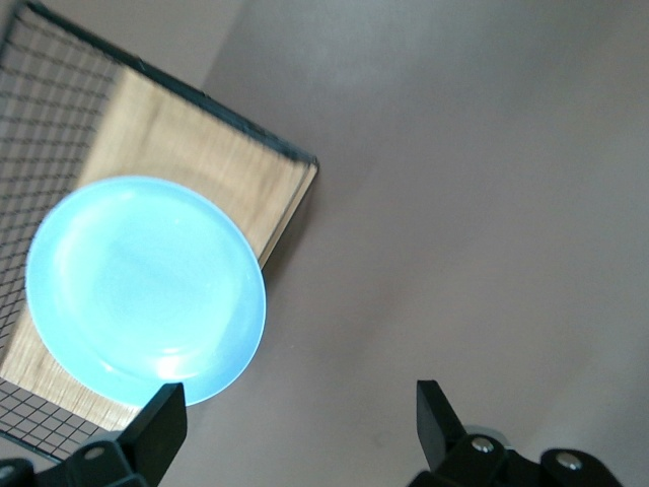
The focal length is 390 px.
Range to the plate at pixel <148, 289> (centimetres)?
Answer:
31.2 centimeters
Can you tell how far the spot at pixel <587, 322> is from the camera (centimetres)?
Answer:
47.4 centimeters
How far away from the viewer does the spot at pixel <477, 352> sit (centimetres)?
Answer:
48.7 centimeters
